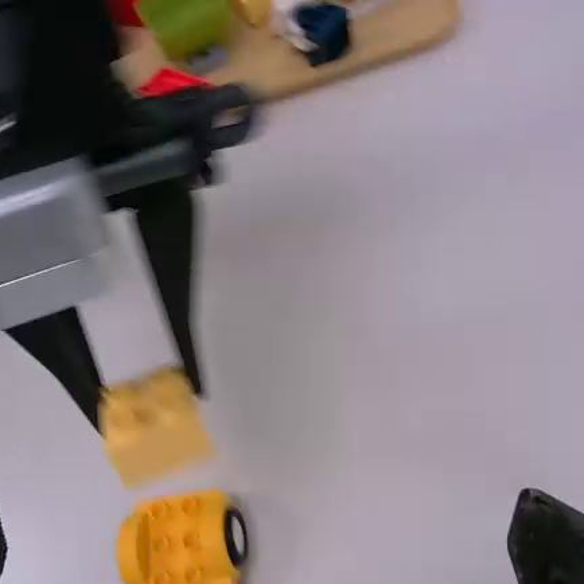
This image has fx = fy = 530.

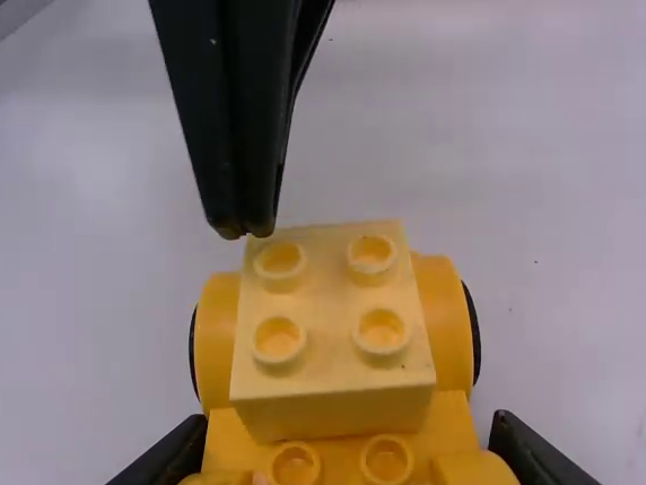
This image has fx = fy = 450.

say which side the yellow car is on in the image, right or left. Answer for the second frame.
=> Right
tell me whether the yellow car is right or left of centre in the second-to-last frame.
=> Left
